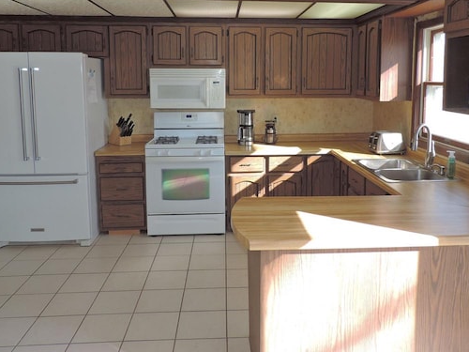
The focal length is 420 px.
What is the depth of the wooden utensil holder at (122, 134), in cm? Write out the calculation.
Opposite edges: (109, 135), (131, 135)
True size ≈ 23.4 cm
Size in the image = 131 - 109 = 22 px
Depth = focal length · true size / size in the image = 420 · 23.4 / 22 = 446.7 cm
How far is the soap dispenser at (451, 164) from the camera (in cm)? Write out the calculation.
Opposite edges: (452, 150), (450, 178)
True size ≈ 19.5 cm
Size in the image = √((452 - 450)² + (178 - 150)²) = 28 px
Depth = focal length · true size / size in the image = 420 · 19.5 / 28 = 292.5 cm
